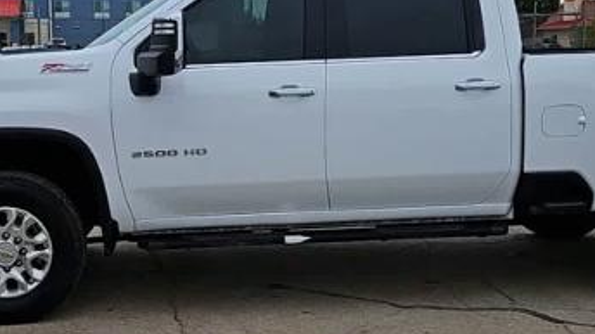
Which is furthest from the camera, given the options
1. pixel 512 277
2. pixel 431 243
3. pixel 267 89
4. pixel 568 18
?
pixel 568 18

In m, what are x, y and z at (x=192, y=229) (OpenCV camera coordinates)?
(-0.60, 0.36, 5.30)

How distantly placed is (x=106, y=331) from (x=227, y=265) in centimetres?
158

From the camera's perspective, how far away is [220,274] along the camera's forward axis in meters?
6.33

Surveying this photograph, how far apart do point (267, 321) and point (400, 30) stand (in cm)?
185

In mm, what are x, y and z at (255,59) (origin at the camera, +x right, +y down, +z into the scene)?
(-241, -614, 5205)

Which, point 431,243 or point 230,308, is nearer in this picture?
point 230,308

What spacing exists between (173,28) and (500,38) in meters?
1.90

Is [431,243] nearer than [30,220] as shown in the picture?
No

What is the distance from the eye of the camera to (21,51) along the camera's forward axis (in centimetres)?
544

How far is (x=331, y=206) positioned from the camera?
5327 millimetres

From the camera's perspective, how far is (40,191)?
514 cm

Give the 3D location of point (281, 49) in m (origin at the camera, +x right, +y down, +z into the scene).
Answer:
(-0.09, -0.68, 5.23)

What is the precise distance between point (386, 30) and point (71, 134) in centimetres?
188

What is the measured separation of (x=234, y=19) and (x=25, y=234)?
5.52 feet

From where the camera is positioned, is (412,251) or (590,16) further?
(590,16)

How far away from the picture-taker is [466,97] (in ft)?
17.1

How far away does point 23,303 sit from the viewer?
5191 millimetres

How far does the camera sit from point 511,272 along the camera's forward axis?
248 inches

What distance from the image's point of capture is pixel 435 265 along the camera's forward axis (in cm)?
651

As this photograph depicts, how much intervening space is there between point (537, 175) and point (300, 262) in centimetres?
201

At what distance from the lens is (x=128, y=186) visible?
5180mm

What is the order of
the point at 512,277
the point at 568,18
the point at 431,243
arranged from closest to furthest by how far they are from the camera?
the point at 512,277 < the point at 431,243 < the point at 568,18
